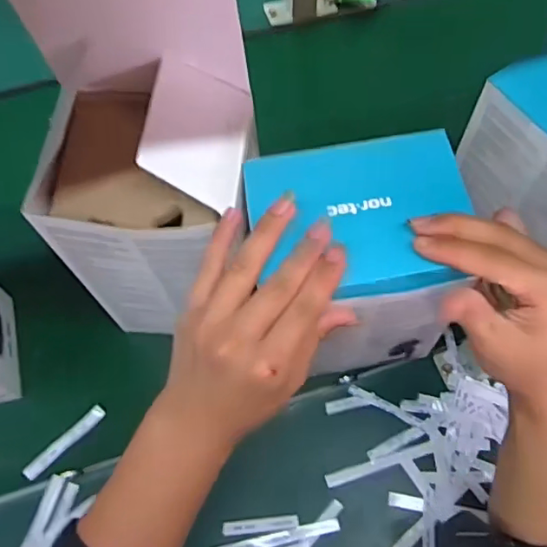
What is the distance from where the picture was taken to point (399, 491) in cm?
51.6

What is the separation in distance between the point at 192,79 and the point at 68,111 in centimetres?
9.5

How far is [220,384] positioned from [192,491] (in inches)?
3.21

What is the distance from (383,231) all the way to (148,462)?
0.21 metres

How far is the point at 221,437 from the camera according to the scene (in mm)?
353

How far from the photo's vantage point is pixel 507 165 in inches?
18.73

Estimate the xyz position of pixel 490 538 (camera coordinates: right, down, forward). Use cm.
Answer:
(15.6, 19.1, 39.3)

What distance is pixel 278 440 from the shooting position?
534 mm

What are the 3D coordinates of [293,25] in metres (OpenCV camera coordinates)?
(0.029, -0.350, 0.799)

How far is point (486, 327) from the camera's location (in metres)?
0.34

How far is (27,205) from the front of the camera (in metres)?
0.40

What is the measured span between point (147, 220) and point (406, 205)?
0.598 ft

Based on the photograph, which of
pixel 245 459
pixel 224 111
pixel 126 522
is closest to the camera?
pixel 126 522

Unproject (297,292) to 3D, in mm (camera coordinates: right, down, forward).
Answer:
(15, 12, 341)

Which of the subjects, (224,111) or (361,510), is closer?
(224,111)

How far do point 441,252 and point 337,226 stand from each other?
0.07 meters

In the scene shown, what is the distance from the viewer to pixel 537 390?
362mm

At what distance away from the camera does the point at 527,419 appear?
374 millimetres

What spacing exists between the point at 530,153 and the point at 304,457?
0.34m

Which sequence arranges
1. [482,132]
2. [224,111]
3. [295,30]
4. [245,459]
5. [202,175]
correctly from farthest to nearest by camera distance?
[295,30], [245,459], [482,132], [224,111], [202,175]

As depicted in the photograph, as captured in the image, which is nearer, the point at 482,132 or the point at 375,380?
the point at 482,132

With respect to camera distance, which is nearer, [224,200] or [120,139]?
[224,200]

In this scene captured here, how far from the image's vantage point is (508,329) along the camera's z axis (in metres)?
0.34
